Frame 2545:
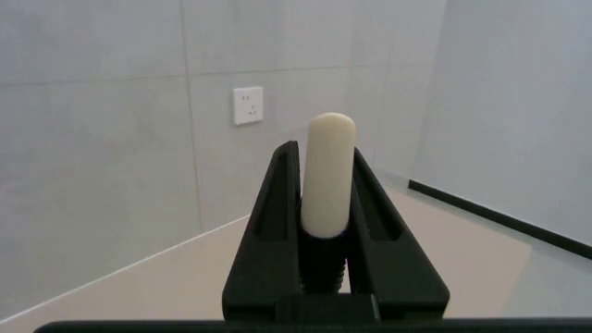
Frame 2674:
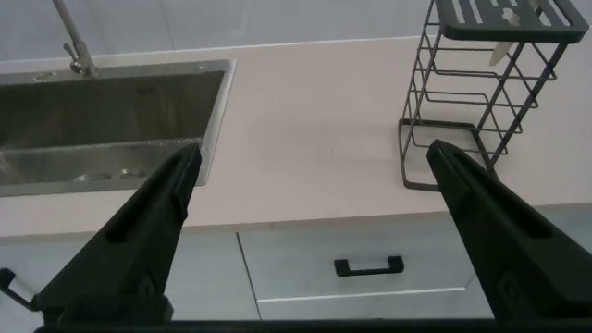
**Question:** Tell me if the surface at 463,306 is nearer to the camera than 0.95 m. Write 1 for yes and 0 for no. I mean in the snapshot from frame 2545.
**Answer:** 1

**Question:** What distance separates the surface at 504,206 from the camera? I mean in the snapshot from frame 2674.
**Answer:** Its depth is about 0.087 m.

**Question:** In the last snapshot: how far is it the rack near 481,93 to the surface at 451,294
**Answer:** Just about 0.364 m.

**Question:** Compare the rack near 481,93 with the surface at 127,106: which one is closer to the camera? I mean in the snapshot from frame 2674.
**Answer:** The rack near 481,93, I think.

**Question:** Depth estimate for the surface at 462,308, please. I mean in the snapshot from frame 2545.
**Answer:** Approximately 0.623 m.

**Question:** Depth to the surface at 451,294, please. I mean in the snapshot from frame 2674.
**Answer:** Roughly 0.526 m from the viewpoint.

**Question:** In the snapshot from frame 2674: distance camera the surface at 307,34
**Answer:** Roughly 0.762 m.

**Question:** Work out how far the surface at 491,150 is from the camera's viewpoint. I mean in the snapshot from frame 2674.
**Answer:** Approximately 0.428 m.

